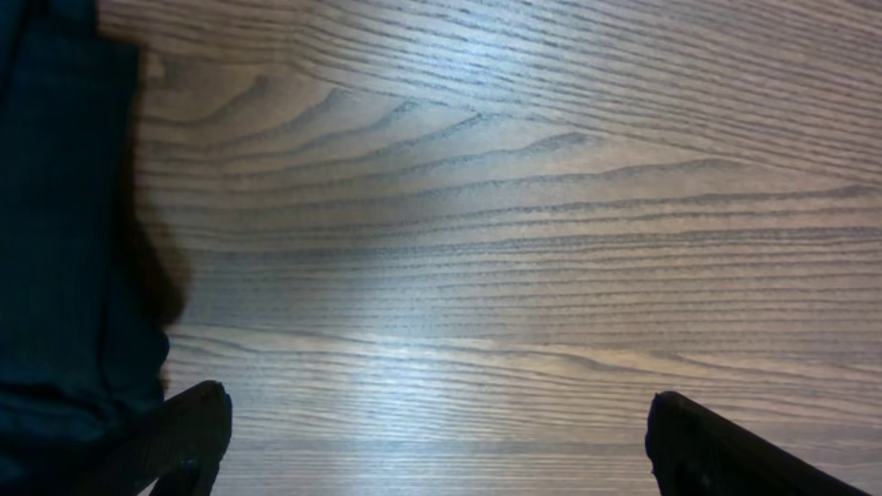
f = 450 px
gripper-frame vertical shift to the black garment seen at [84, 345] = down: 1.5in
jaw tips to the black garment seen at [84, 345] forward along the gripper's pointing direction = 2.8in
